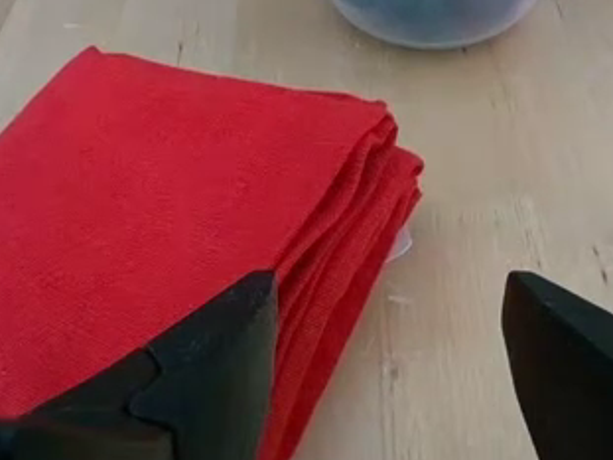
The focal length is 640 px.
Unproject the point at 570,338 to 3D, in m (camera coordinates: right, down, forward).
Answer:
(0.034, 0.014, 0.080)

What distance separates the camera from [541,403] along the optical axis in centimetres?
9.0

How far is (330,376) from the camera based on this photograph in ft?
0.485

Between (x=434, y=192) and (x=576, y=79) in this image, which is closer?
(x=434, y=192)

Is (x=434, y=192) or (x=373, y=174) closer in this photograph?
(x=373, y=174)

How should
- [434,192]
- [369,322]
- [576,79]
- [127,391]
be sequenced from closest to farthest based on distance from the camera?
[127,391]
[369,322]
[434,192]
[576,79]

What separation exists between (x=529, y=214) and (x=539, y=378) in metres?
0.098

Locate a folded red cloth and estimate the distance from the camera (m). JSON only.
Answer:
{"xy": [95, 243], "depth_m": 0.148}

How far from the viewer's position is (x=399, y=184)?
147mm

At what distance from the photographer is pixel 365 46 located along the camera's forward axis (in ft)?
0.745

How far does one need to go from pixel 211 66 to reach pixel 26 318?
120mm

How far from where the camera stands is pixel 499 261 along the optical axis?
172 mm

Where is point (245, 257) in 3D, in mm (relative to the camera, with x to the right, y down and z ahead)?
(-13, 6, 135)

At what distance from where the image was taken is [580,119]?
0.199 meters

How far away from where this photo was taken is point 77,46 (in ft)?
0.789

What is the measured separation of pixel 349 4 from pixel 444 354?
4.96 inches

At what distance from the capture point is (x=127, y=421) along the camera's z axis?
0.200ft
